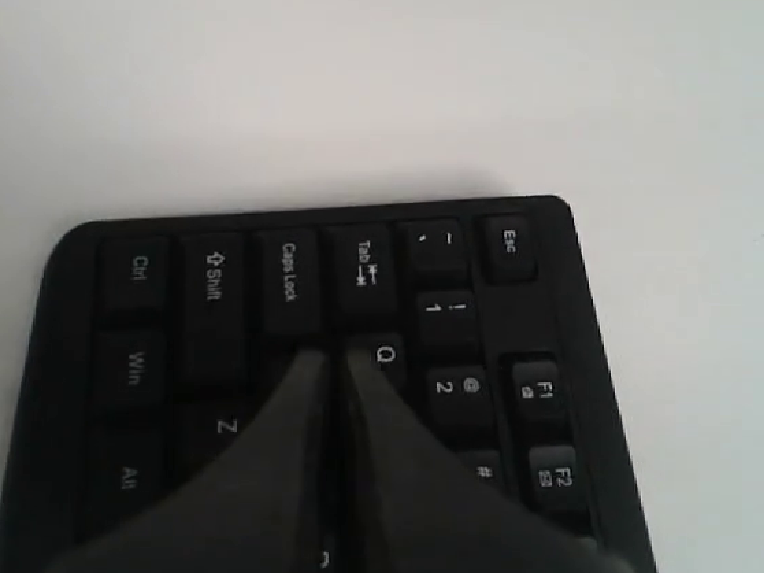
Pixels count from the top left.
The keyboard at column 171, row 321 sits 2.4 in from the gripper's fingertips.
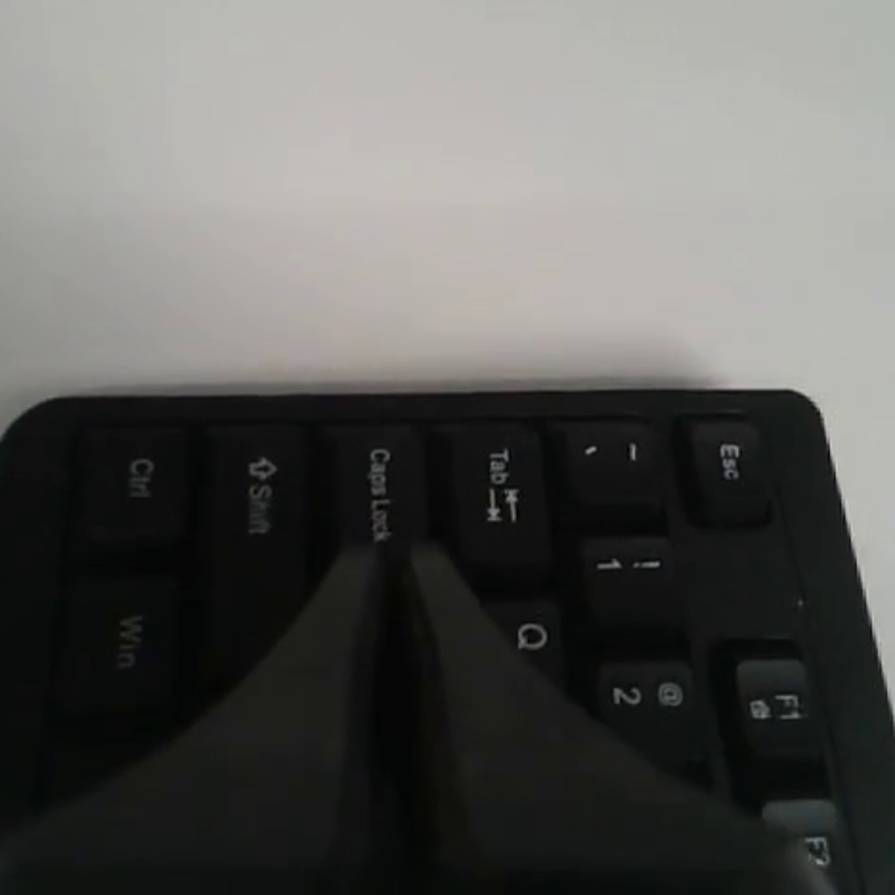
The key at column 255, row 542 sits 1.3 in from the gripper's fingertips.
